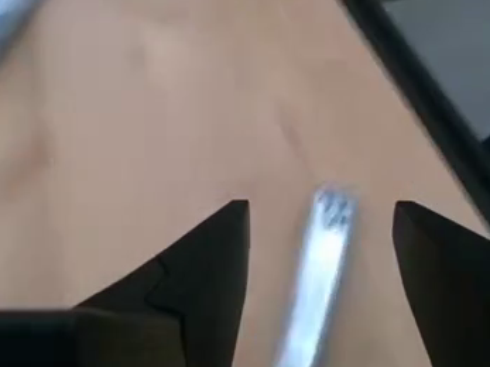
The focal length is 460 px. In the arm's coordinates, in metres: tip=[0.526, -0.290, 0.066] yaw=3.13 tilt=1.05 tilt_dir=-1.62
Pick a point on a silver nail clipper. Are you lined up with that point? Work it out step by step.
Silver nail clipper: pixel (328, 233)
Going straight down, the gripper lands at: (303, 308)
Offset right in the image ~ 0.010 m
Offset up in the image ~ 0.027 m
Image right, in the arm's axes = (cos(yaw), sin(yaw)) = (cos(3.13), sin(3.13)) = (-1.000, 0.012)
Image up, in the arm's axes = (-sin(yaw), cos(yaw)) = (-0.012, -1.000)
Move = offset right * image right + offset up * image up = 0.010 * (-1.000, 0.012) + 0.027 * (-0.012, -1.000) = (-0.010, -0.027) m
Target = tip + move = (0.526, -0.290) + (-0.010, -0.027) = (0.516, -0.317) m
Length of the move = sqrt((-0.010)**2 + (-0.027)**2) = 0.029 m
Lined up (within 0.02 m)? 0.029 >= 0.02, so no
